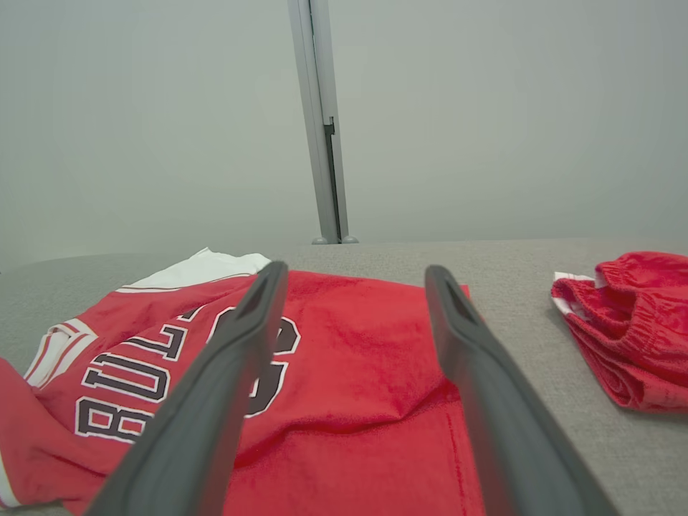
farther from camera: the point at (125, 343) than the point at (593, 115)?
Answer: no
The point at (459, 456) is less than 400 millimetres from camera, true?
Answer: yes
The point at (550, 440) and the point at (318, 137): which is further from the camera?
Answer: the point at (318, 137)
